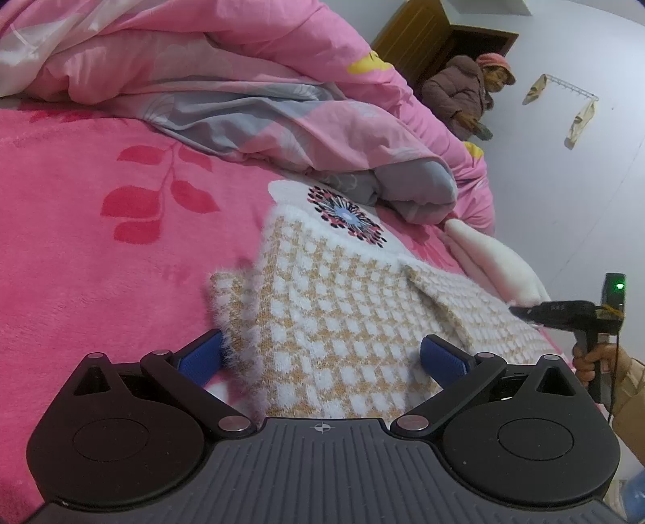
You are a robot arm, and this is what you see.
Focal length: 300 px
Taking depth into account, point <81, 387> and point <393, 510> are 8.3 cm apart.
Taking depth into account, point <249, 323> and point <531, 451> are 11.5 cm apart.
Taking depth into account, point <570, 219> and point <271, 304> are 167.6 cm apart.
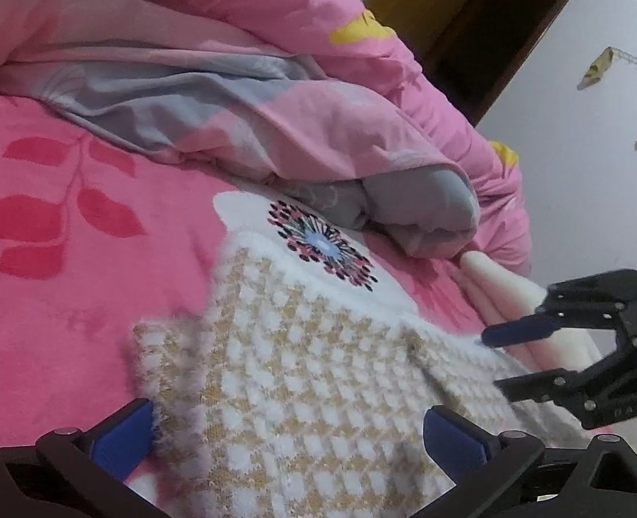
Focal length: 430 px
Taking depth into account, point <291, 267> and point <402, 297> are 29.2 cm apart.
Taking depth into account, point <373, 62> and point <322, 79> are 8.1 cm apart.
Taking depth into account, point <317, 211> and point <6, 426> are 44.2 cm apart.
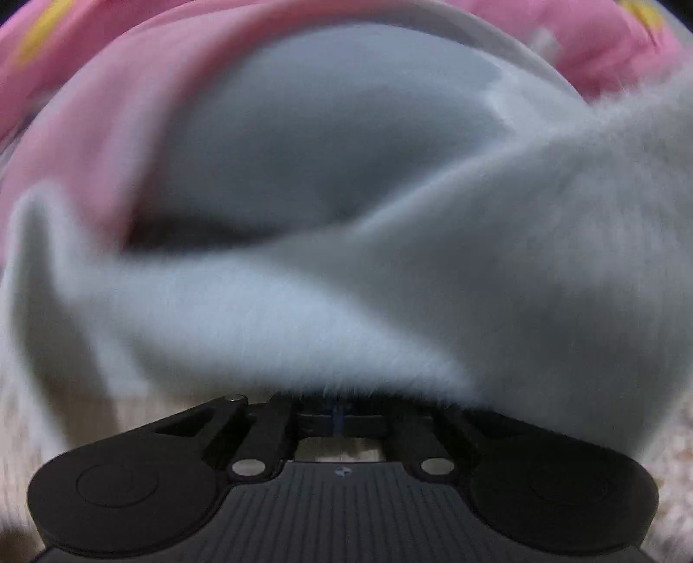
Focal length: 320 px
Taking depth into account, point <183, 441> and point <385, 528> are 4.7 cm apart.
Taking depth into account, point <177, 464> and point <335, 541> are 3.5 cm apart.
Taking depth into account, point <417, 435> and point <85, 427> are 14.8 cm apart.
